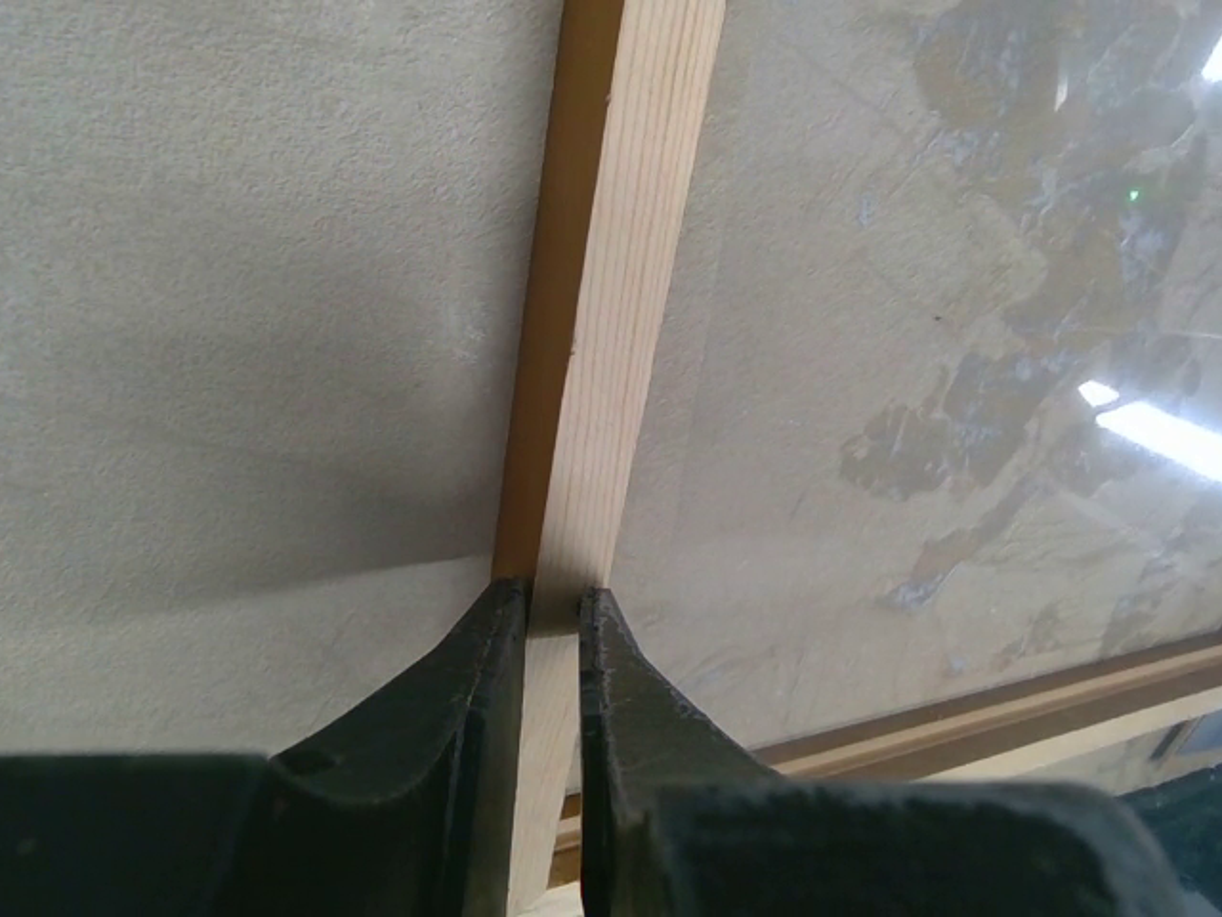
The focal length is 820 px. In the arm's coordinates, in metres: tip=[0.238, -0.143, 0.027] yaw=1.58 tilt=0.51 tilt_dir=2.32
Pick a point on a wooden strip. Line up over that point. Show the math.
Wooden strip: pixel (636, 46)
Spot straight below the gripper: (522, 548)
Offset right in the image: about 0.016 m
Offset up in the image: about 0.089 m
Image right, in the arm's axes = (cos(yaw), sin(yaw)) = (cos(1.58), sin(1.58)) = (-0.009, 1.000)
Image up, in the arm's axes = (-sin(yaw), cos(yaw)) = (-1.000, -0.009)
Move = offset right * image right + offset up * image up = 0.016 * (-0.009, 1.000) + 0.089 * (-1.000, -0.009) = (-0.089, 0.015) m
Goal = tip + move = (0.238, -0.143) + (-0.089, 0.015) = (0.149, -0.128) m
Length of the move = sqrt((-0.089)^2 + 0.015^2) = 0.090 m
Lined up already (within 0.02 m)? 0.090 >= 0.02, so no
